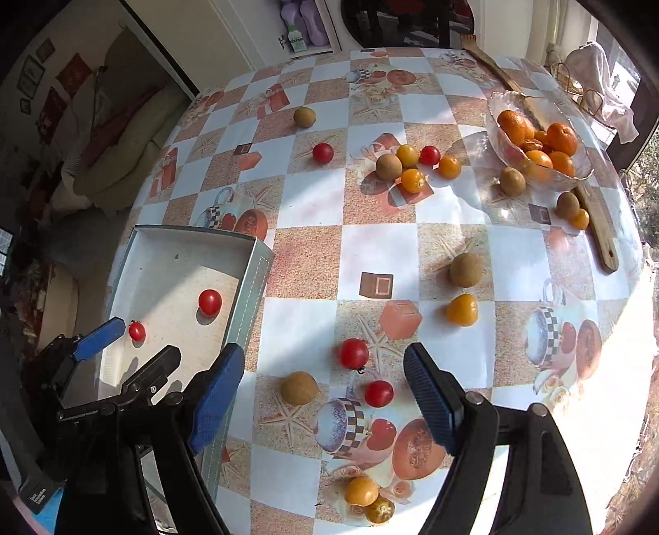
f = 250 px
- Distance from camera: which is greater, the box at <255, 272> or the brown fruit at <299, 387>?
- The box.
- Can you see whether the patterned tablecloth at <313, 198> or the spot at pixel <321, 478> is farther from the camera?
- The patterned tablecloth at <313, 198>.
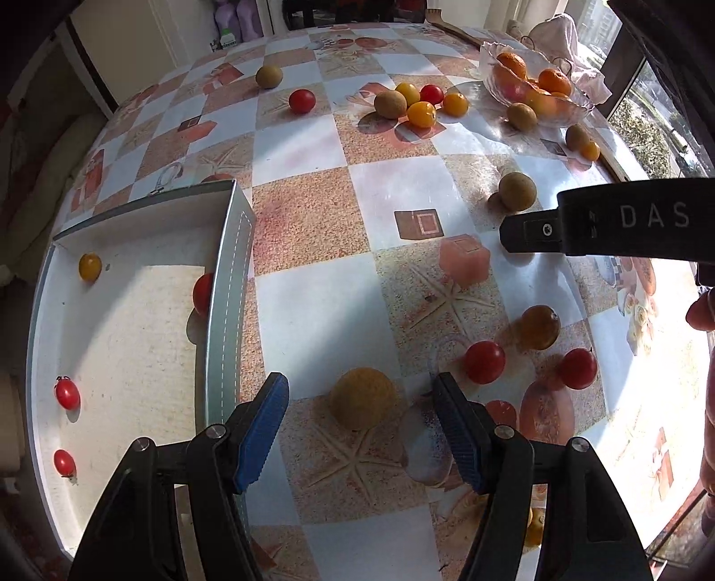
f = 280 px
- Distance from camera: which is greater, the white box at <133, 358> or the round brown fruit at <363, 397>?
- The white box.
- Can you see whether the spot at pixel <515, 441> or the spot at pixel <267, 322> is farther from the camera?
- The spot at pixel <267, 322>.
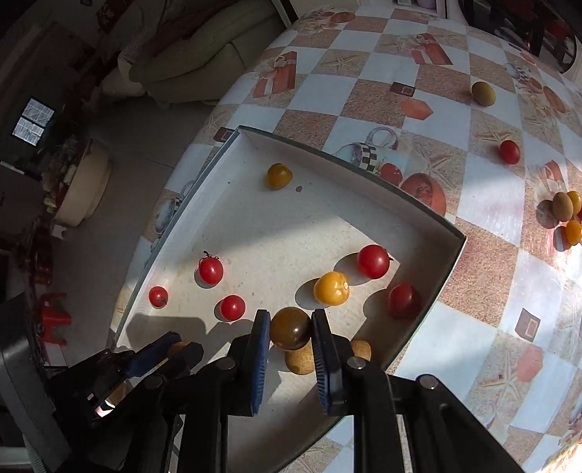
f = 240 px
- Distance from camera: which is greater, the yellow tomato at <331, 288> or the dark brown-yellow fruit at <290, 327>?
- The yellow tomato.
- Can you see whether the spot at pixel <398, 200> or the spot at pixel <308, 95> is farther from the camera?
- The spot at pixel <308, 95>.
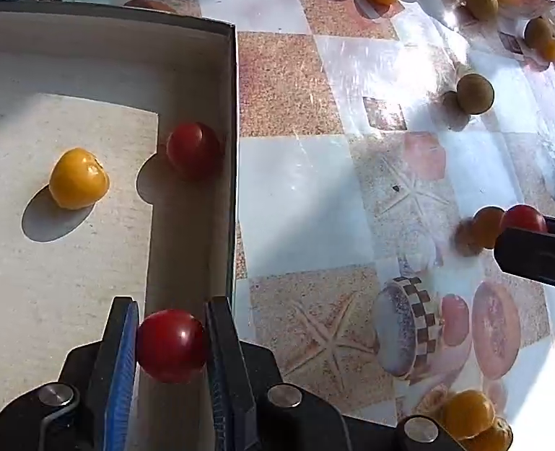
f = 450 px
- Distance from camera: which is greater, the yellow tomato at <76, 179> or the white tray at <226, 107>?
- The white tray.
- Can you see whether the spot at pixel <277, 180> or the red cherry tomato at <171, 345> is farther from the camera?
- The spot at pixel <277, 180>.
